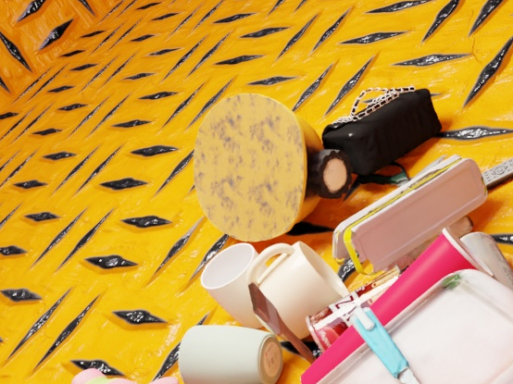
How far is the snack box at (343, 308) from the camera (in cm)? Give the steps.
Endpoints: (316, 345), (396, 266)
Actual size ≈ 12.8 cm
Apparent size = √((396 - 316)² + (345 - 266)²) = 112 px
Focal length ≈ 850 px
Distance = focal length · actual size / apparent size = 850 · 12.8 / 112 = 97.1 cm
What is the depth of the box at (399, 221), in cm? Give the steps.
Endpoints: (336, 258), (479, 169)
Actual size ≈ 19.7 cm
Apparent size = √((479 - 336)² + (258 - 169)²) = 168 px
Distance = focal length · actual size / apparent size = 850 · 19.7 / 168 = 99.7 cm
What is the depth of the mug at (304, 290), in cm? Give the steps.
Endpoints: (265, 248), (323, 309)
Actual size ≈ 10.2 cm
Apparent size = √((323 - 265)² + (309 - 248)²) = 84 px
Distance = focal length · actual size / apparent size = 850 · 10.2 / 84 = 103.2 cm
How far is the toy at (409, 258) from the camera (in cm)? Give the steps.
Endpoints: (395, 266), (472, 221)
Actual size ≈ 10.9 cm
Apparent size = √((472 - 395)² + (266 - 221)²) = 89 px
Distance = focal length · actual size / apparent size = 850 · 10.9 / 89 = 104.1 cm
